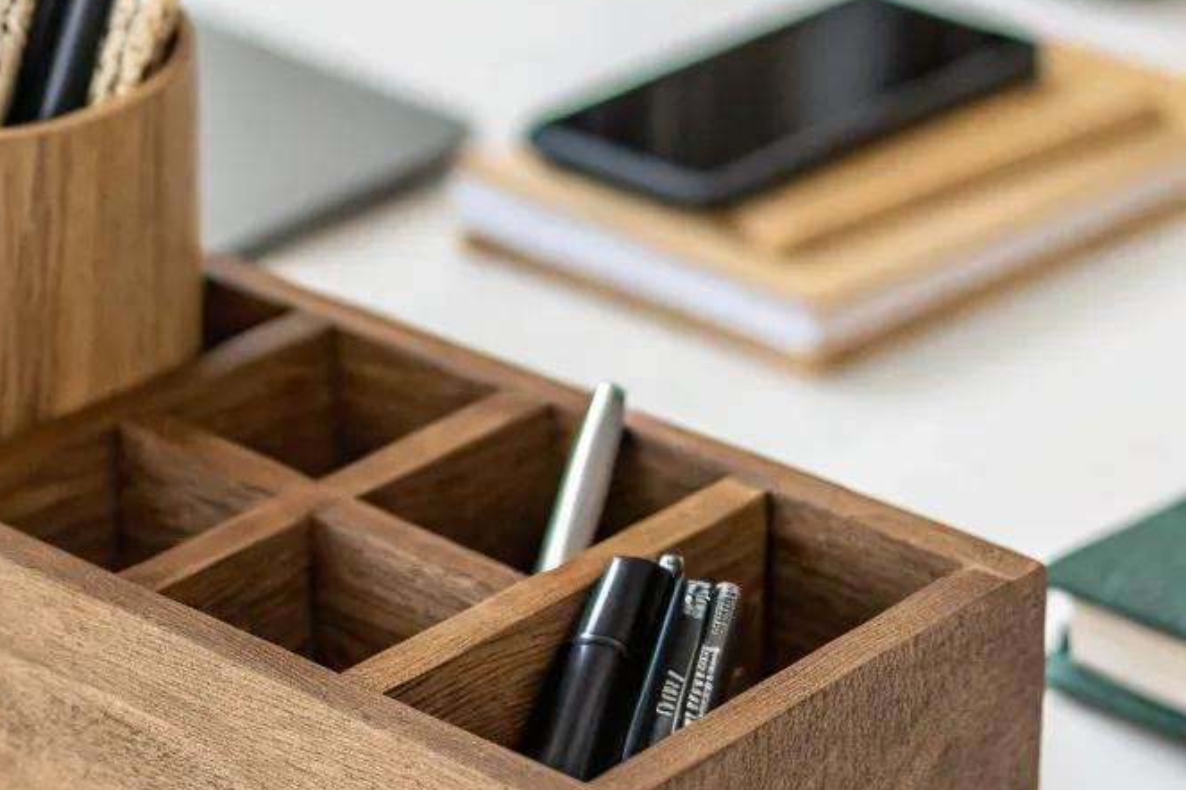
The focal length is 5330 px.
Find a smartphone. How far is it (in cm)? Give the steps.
Position in the image: (784, 99)
Opposite edges: (541, 154), (1025, 40)
Size in the image = √((1025 − 541)² + (154 − 40)²) = 497 px
True size ≈ 11.6 cm
Depth = focal length × true size ÷ size in the image = 5330 × 11.6 ÷ 497 = 124.4 cm
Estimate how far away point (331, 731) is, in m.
0.867
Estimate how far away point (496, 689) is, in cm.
91.1
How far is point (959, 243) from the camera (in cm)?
119.6
